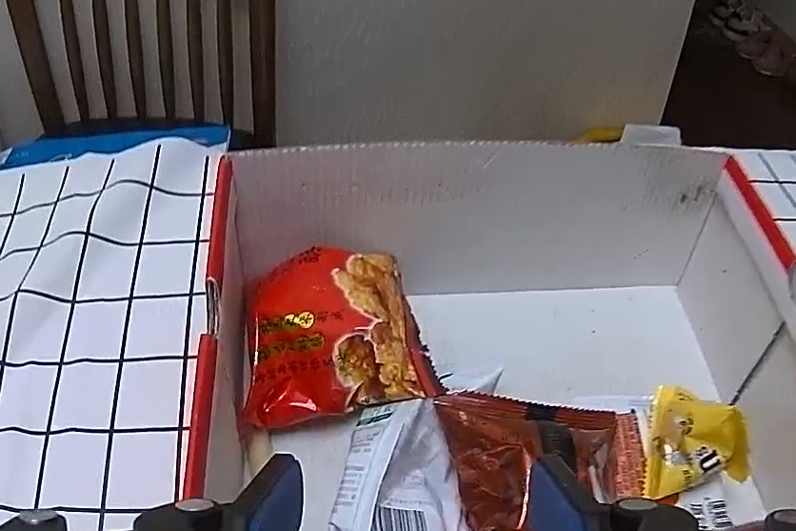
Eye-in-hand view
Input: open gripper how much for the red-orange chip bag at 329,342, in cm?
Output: 8.6
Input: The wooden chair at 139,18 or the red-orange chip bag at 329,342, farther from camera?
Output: wooden chair
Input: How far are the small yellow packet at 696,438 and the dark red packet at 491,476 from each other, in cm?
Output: 9.5
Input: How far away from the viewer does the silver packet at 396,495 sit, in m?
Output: 0.311
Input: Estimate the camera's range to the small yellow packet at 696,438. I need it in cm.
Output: 30.0
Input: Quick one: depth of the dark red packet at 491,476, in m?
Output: 0.306
